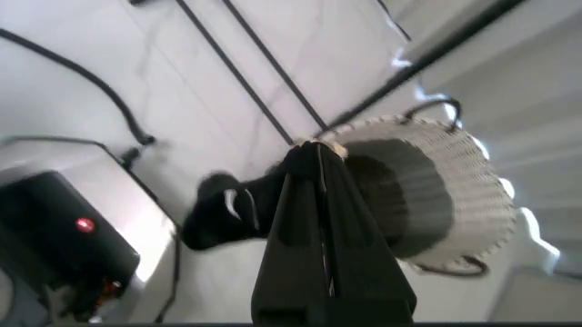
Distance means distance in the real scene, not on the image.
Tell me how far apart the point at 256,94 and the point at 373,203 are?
552 mm

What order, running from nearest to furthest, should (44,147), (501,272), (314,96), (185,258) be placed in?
(44,147)
(185,258)
(314,96)
(501,272)

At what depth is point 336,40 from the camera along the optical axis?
3.891ft

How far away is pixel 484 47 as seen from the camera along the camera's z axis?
40.17 inches

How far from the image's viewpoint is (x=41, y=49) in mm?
816

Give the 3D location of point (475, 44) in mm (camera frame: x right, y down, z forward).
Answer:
(667, -428, 1045)

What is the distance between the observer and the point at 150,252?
59.6cm

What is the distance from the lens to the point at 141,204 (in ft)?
2.006

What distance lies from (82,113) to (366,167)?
2.841 feet

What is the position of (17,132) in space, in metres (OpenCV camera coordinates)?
(-0.713, -0.084, 0.763)

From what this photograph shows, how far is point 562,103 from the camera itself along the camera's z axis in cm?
100.8

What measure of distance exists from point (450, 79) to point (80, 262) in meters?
1.332

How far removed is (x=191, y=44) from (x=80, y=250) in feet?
2.311

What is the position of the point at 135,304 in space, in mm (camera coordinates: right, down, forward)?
(-300, 276, 571)

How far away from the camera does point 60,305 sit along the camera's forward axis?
36.9cm

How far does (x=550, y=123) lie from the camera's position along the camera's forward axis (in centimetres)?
107.0

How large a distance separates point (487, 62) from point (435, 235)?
0.696 m

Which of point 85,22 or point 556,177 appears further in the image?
point 556,177

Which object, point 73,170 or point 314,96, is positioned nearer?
point 73,170

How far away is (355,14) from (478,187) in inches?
34.52

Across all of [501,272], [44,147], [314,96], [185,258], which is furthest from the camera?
[501,272]

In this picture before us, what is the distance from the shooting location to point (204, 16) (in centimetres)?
101.2

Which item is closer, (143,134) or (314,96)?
(143,134)
